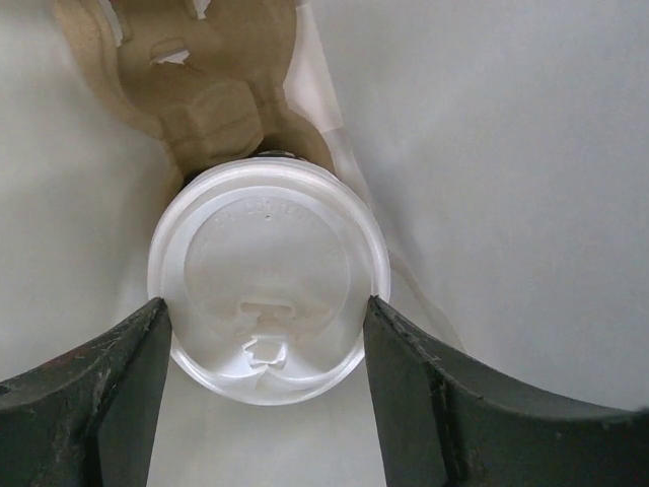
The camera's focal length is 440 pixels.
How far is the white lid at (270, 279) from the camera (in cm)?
15.3
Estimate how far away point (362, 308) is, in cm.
14.4
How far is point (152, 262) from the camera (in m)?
0.142
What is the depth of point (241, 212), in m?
0.140
